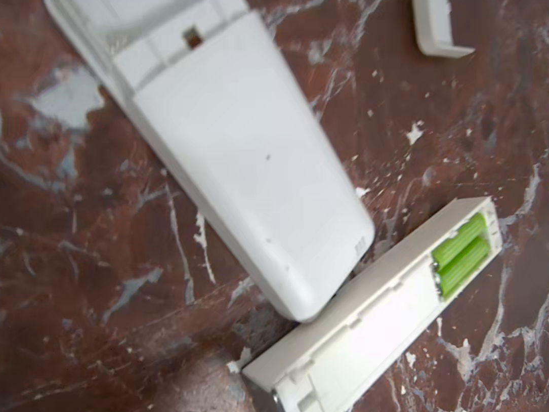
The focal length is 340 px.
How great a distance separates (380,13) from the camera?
177 mm

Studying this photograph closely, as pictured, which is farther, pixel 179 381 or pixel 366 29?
pixel 366 29

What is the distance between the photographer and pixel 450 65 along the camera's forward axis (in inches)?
8.13

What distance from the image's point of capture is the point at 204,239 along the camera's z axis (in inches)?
4.75

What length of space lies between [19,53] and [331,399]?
14.0cm

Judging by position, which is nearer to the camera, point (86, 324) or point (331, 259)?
point (86, 324)

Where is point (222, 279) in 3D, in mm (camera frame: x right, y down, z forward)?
(-19, 26, 123)

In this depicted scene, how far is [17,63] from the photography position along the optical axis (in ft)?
0.318

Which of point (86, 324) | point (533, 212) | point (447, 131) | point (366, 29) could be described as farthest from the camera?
point (533, 212)

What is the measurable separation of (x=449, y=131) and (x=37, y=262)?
20.7 cm

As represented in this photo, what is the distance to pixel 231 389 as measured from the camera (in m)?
0.121

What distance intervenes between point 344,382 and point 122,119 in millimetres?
113

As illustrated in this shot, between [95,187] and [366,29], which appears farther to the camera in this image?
[366,29]

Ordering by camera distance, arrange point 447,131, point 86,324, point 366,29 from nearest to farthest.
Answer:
point 86,324 < point 366,29 < point 447,131

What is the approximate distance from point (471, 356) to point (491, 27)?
19.6 centimetres

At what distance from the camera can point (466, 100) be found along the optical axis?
0.701 ft

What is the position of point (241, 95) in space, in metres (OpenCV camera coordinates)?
(-0.011, -0.032, 0.113)

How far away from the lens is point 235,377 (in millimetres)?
123

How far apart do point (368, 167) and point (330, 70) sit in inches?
1.77

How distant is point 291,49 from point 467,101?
12.9cm

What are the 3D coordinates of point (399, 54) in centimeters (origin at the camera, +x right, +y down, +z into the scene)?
(6.4, -7.1, 18.3)

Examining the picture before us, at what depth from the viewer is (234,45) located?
0.113 m

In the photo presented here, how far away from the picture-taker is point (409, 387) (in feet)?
0.565
